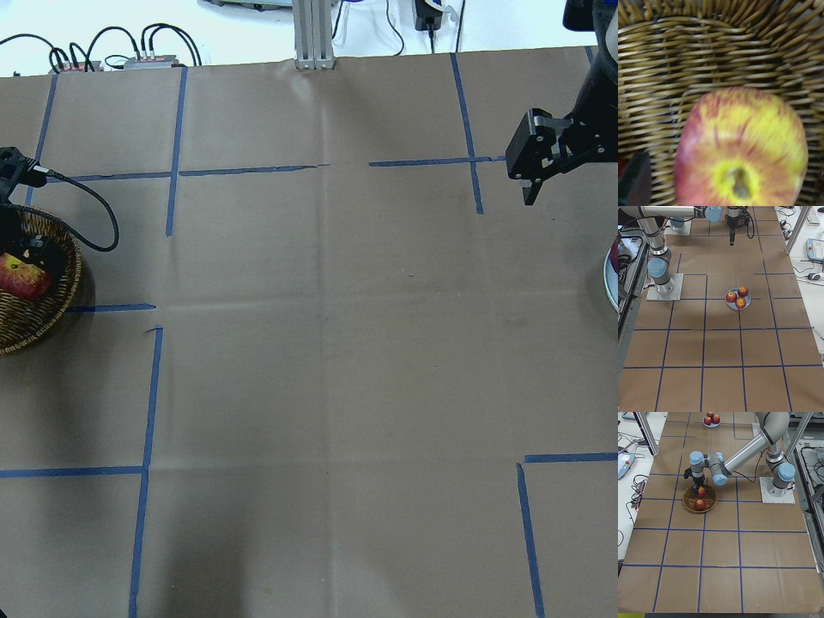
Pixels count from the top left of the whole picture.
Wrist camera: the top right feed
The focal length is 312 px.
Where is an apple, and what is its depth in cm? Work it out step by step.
Position in the image: (738, 156)
Edge pixels: (677, 154), (807, 154)
Size in the image = 807 - 677 = 130 px
Real size: about 5.5 cm
Depth = focal length * real size / size in the image = 312 * 5.5 / 130 = 13.2 cm
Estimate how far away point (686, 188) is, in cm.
12.8
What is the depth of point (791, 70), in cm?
17.3
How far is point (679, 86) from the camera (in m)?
0.187
